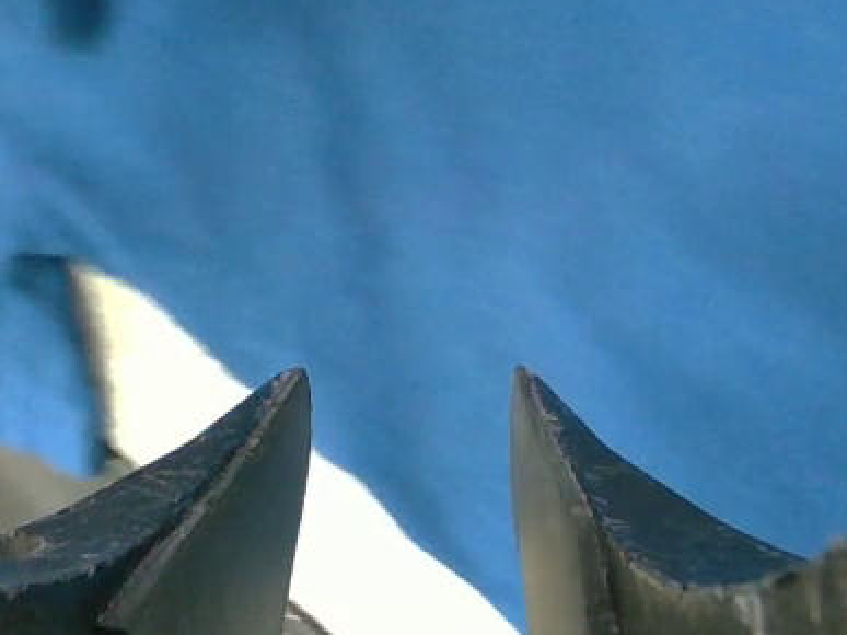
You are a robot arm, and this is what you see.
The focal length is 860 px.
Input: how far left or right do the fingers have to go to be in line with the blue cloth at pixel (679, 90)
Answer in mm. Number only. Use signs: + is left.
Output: -59
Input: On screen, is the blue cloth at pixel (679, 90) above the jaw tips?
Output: yes
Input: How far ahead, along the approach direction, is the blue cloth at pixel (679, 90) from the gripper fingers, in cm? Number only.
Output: 7.7
